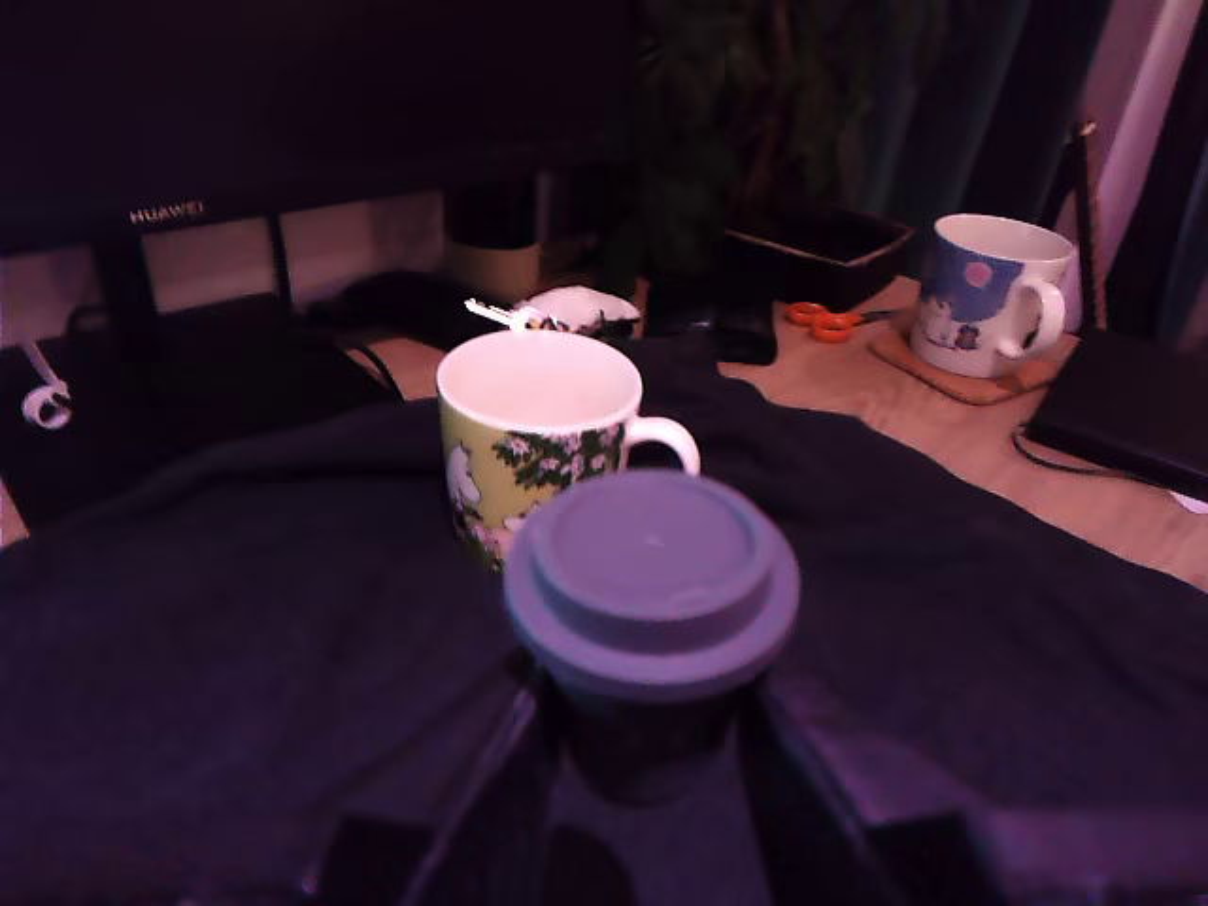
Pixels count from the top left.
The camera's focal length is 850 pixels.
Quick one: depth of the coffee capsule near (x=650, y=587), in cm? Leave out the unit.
9.4

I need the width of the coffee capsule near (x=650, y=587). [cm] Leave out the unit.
3.2

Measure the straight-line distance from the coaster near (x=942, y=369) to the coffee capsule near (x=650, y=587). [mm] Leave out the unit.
504

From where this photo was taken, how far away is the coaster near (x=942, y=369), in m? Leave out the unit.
0.546

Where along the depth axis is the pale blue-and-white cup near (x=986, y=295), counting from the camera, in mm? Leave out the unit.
510

